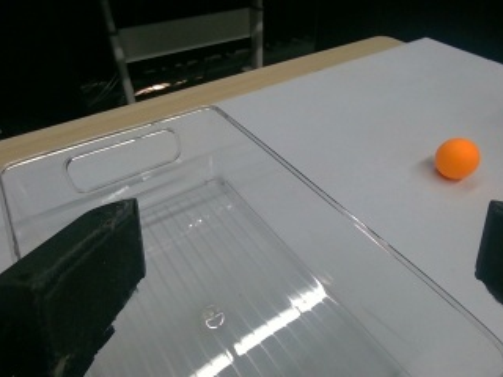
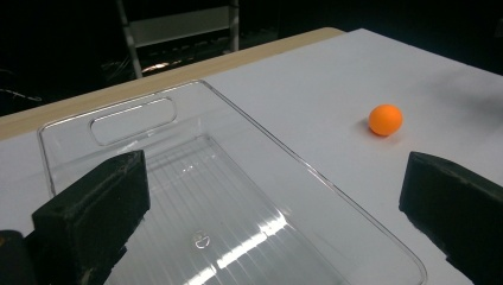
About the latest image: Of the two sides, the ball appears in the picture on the right.
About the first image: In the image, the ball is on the right.
